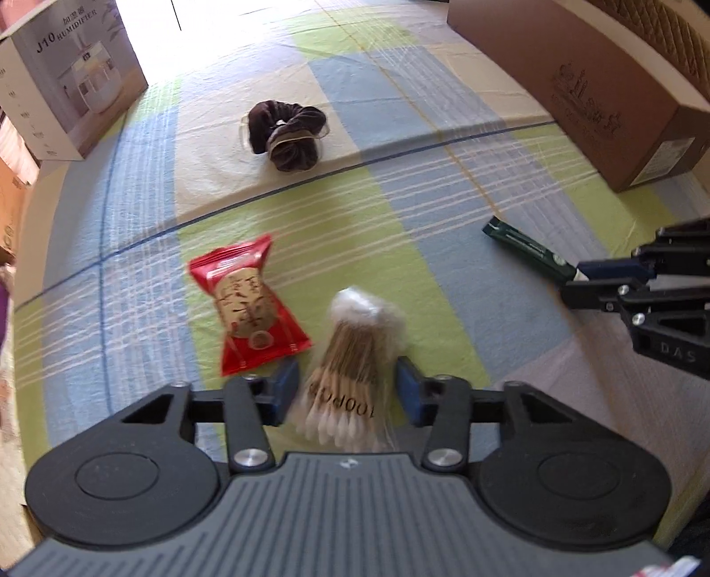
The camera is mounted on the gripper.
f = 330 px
Relative to the camera, the red snack pack at pixel (x=246, y=302) sits at a depth of 0.16 metres.
Seen from the camera, point (x=154, y=104) lies at a depth of 0.28 metres.
The estimated distance from the dark hair scrunchie at pixel (x=286, y=136) to the red snack pack at pixel (x=246, y=302) is 0.11 metres.
